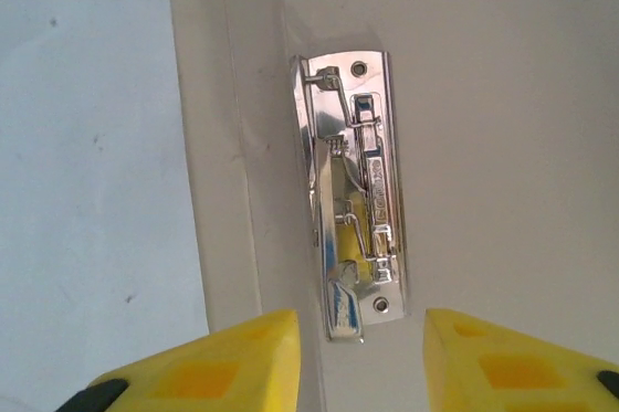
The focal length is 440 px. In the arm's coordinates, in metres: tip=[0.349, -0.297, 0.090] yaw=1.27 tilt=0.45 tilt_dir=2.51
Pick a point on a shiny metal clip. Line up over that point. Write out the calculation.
Shiny metal clip: pixel (353, 197)
Going straight down, the gripper lands at: (331, 258)
Gap right in the image ≈ 0.007 m
Gap up in the image ≈ 0.023 m
Image right, in the arm's axes = (cos(yaw), sin(yaw)) = (cos(1.27), sin(1.27)) = (0.296, 0.955)
Image up, in the arm's axes = (-sin(yaw), cos(yaw)) = (-0.955, 0.296)
Move = gap right * image right + gap up * image up = 0.007 * (0.296, 0.955) + 0.023 * (-0.955, 0.296) = (-0.020, 0.013) m
Target = tip + move = (0.349, -0.297) + (-0.020, 0.013) = (0.329, -0.284) m
Distance to move = sqrt((-0.020)^2 + 0.013^2) = 0.024 m
Lined up before the move (within 0.02 m)? 0.024 >= 0.02, so no
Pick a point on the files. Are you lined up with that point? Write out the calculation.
Files: pixel (378, 181)
Going straight down, the gripper lands at: (331, 258)
Gap right in the image ≈ 0.017 m
Gap up in the image ≈ 0.028 m
Image right, in the arm's axes = (cos(yaw), sin(yaw)) = (cos(1.27), sin(1.27)) = (0.296, 0.955)
Image up, in the arm's axes = (-sin(yaw), cos(yaw)) = (-0.955, 0.296)
Move = gap right * image right + gap up * image up = 0.017 * (0.296, 0.955) + 0.028 * (-0.955, 0.296) = (-0.022, 0.025) m
Target = tip + move = (0.349, -0.297) + (-0.022, 0.025) = (0.327, -0.272) m
Distance to move = sqrt((-0.022)^2 + 0.025^2) = 0.033 m
Lined up (within 0.02 m)? 0.033 >= 0.02, so no
